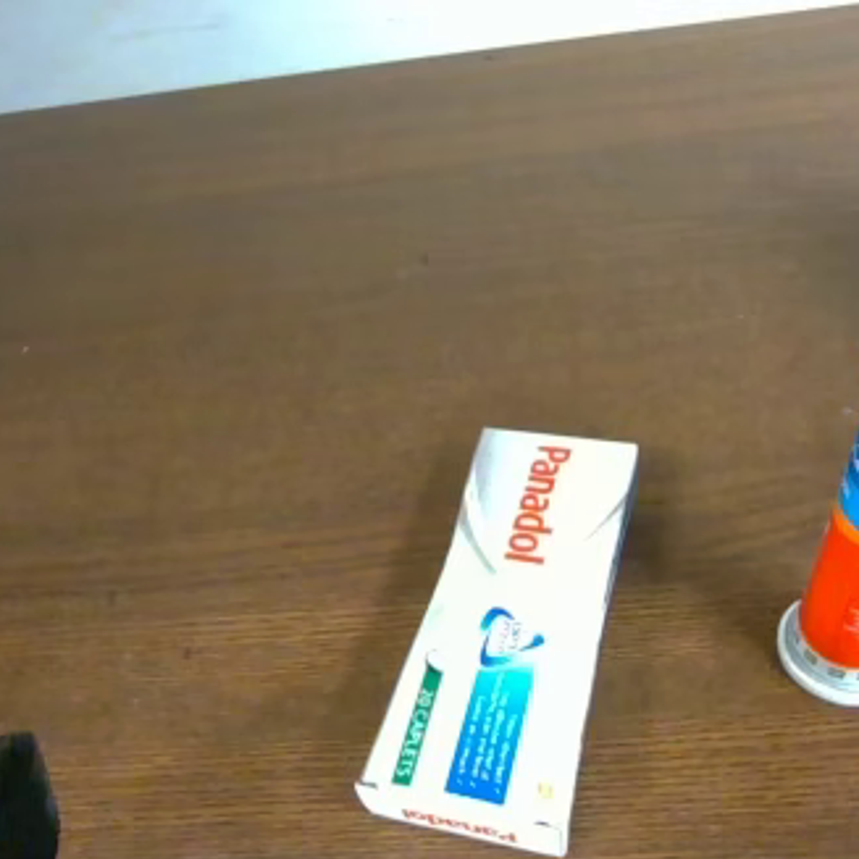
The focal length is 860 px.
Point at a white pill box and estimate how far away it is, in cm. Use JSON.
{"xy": [474, 763], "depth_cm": 20.3}
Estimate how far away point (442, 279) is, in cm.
38.7
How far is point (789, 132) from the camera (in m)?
0.440
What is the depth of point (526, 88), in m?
0.511
